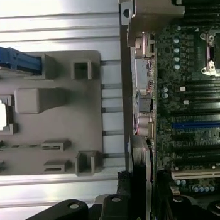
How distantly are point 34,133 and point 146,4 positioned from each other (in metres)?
0.360

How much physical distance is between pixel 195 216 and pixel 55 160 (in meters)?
0.366

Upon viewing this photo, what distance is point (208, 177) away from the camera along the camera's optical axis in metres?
0.396

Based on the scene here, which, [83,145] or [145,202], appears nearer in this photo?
[145,202]

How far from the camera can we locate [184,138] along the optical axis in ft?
1.314

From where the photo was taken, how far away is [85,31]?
41.8 centimetres

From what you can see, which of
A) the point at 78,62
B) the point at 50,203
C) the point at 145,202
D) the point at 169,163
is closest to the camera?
the point at 145,202

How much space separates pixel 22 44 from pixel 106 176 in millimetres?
266

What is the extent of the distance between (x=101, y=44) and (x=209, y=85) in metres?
0.190

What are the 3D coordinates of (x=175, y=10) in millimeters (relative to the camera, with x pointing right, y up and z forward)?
(31, 47, 114)

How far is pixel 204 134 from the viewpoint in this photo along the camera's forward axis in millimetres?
400

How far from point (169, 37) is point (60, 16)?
185mm

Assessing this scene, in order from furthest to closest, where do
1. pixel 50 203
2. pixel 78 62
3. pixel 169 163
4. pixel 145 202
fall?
pixel 50 203 > pixel 169 163 > pixel 78 62 > pixel 145 202

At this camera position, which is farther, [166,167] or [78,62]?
[166,167]

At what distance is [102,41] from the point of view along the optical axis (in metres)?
0.417

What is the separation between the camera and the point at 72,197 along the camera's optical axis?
0.443 m

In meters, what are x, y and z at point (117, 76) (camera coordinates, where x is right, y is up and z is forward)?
(0.014, 0.057, 0.421)

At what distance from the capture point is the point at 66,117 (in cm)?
42.7

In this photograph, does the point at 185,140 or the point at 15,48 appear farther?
the point at 15,48

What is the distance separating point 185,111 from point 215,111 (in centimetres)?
4.9

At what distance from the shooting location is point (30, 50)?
0.427 m

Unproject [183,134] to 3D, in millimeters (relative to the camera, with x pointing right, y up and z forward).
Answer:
(121, -41, 402)

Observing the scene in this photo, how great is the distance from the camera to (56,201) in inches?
17.51
